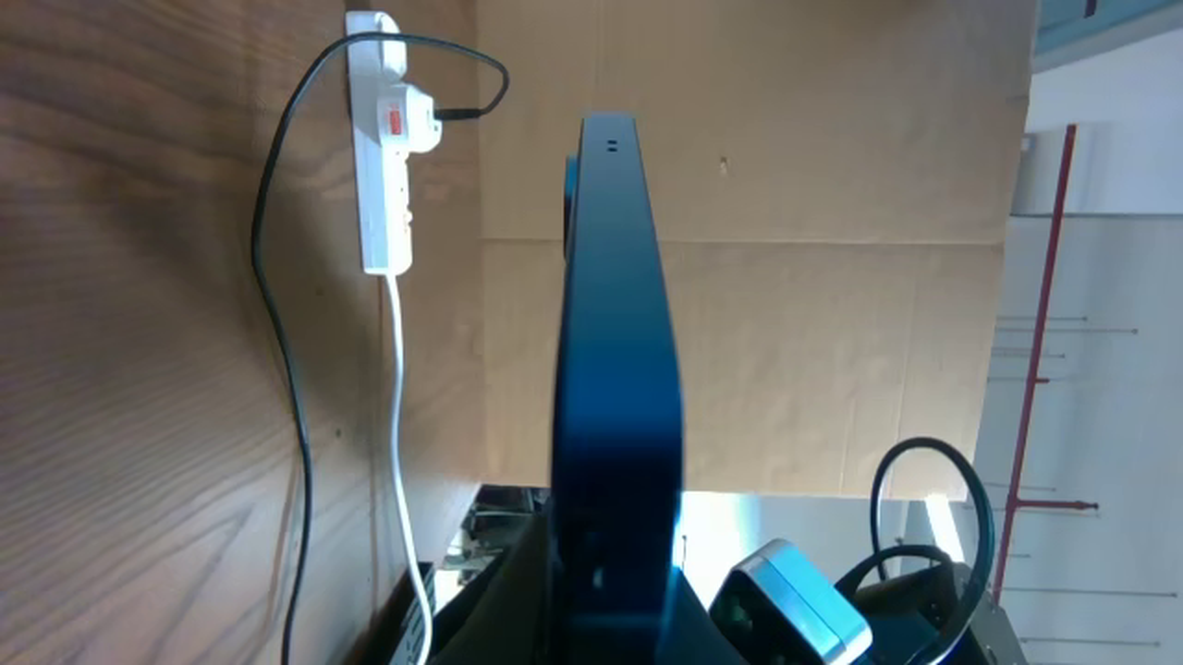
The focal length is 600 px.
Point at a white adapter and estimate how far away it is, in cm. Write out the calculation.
Location: (392, 108)
Opposite edges: (390, 41), (407, 268)
Size in pixels = √((407 - 390)² + (268 - 41)²) = 228 px
Real size ≈ 18.8 cm
Distance = focal length · real size / size in pixels = 600 · 18.8 / 228 = 49.5 cm
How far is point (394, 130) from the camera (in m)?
0.468
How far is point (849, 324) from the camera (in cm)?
93.1
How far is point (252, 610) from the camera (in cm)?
35.9
